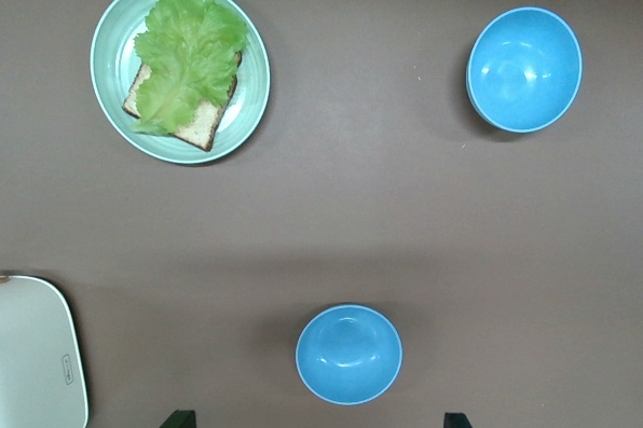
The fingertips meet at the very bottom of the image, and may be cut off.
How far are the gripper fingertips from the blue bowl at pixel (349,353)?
41.8 centimeters
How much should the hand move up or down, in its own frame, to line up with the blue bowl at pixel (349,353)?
9.7 centimeters down
